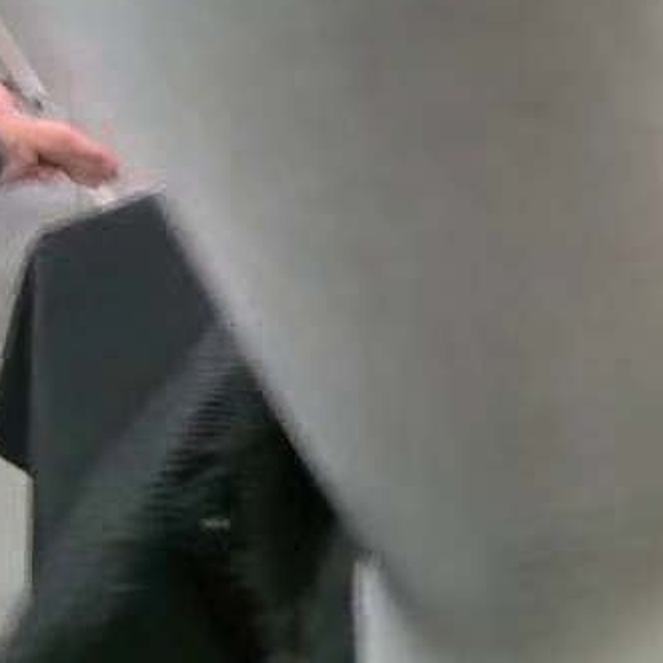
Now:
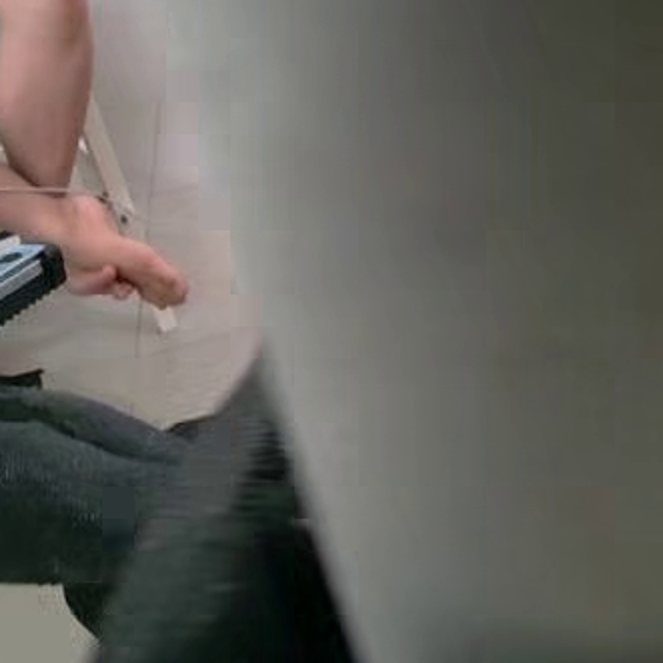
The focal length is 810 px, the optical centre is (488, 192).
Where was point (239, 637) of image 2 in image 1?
on the gripper
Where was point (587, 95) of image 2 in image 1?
out of view
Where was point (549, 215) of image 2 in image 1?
out of view
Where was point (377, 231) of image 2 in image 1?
out of view
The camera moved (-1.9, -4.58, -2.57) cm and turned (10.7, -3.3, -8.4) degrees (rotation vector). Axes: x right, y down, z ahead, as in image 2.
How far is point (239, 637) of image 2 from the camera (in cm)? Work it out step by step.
Match in image 1: it moves with the camera, so can't triangulate
Depth ≈ 6.4 cm
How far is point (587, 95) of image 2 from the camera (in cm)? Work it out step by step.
Match in image 1: out of view, so can't triangulate
Depth ≈ 4.6 cm
